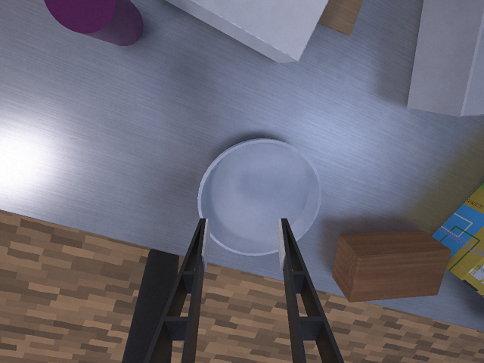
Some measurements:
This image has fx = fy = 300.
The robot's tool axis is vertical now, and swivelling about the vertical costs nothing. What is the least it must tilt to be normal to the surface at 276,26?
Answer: Approximately 0 deg
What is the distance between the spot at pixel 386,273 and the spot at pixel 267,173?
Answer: Approximately 97 millimetres
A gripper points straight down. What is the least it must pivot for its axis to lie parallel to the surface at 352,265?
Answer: Approximately 0 deg
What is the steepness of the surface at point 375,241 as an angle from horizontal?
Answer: Approximately 90 deg
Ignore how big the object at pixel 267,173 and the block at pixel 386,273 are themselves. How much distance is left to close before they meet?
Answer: Approximately 29 millimetres
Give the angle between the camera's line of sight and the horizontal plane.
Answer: Approximately 68 deg
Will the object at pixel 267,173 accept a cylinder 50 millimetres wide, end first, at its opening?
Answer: Yes
